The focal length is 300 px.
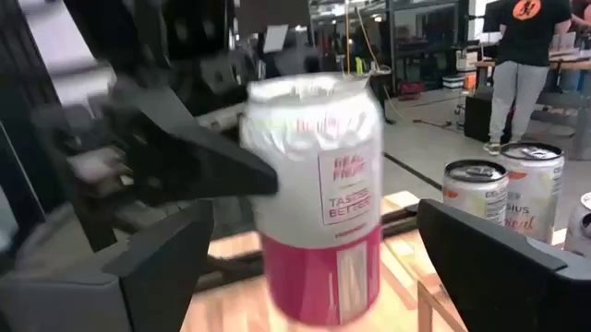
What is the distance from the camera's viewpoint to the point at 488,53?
3551 millimetres

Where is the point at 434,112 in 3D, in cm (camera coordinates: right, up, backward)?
(218.8, 80.3, -466.4)

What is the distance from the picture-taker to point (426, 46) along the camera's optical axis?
196.95 inches

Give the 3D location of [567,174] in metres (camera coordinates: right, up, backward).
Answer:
(2.220, -0.091, -2.414)

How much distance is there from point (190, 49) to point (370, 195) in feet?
0.46

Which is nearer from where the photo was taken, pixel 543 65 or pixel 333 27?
pixel 543 65

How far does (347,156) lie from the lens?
0.12 meters

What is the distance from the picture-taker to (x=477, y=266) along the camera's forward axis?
0.08 m

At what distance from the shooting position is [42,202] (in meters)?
3.13

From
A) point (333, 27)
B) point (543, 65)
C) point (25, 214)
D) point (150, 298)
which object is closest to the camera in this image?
point (150, 298)

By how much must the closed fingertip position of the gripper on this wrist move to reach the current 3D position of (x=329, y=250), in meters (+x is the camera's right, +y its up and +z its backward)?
(0.005, -0.019, -0.022)

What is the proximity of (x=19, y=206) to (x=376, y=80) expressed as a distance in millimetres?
4798

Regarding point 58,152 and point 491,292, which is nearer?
point 491,292

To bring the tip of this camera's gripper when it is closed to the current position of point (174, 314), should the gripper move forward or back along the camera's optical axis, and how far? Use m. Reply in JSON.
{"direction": "back", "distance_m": 0.029}

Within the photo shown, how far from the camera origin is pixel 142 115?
0.14 meters

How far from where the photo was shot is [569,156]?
2.67 m

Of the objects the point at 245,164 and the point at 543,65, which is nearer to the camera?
the point at 245,164

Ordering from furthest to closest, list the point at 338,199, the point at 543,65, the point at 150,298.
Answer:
the point at 543,65
the point at 338,199
the point at 150,298

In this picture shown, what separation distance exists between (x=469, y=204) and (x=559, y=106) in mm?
3457

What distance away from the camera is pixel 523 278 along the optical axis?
0.07 metres

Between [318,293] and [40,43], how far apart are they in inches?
23.04

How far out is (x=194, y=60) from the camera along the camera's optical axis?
192 millimetres

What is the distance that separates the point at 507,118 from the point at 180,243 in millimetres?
3600

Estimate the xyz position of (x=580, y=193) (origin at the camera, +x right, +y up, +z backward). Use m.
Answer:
(2.067, -0.214, -2.148)

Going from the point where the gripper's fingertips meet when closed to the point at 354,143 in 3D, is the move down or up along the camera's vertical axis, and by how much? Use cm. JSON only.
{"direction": "up", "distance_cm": 2.6}

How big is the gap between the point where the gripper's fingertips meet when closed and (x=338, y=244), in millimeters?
29

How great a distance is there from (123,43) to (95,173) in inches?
4.20
